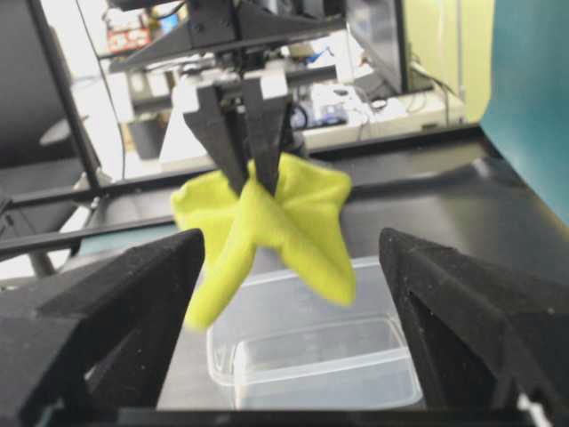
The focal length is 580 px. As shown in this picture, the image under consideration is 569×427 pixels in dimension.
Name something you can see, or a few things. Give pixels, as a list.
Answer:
- tub [311, 356]

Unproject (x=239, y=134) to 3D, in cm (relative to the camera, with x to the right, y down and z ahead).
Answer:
(-2.7, -5.6, 37.0)

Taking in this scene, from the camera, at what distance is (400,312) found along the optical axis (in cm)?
13.7

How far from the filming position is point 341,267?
32.5 centimetres

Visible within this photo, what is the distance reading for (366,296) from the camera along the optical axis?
599mm

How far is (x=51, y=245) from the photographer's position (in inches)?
34.01

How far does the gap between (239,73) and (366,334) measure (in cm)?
32.4

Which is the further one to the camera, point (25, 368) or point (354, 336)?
point (354, 336)

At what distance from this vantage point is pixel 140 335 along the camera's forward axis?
0.126 m

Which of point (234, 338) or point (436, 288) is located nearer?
point (436, 288)

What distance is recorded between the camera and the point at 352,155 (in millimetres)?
961

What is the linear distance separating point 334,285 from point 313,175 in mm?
84

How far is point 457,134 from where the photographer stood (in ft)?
3.133

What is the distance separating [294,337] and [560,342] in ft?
1.716

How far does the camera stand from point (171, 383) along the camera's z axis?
58.3 centimetres

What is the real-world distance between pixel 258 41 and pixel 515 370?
29.8 cm

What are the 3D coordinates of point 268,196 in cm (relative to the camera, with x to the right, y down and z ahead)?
(-0.8, -1.5, 33.7)

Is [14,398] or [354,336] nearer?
[14,398]
